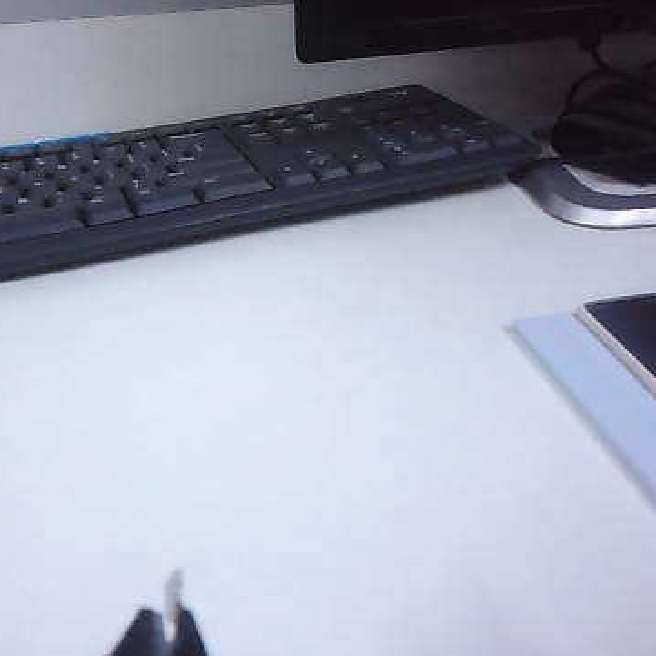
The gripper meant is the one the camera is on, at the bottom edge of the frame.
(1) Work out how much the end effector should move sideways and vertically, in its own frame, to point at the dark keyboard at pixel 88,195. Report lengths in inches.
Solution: Left: 2.9 in, then down: 2.7 in.
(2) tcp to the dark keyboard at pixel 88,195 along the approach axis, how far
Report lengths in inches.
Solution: 12.5 in.
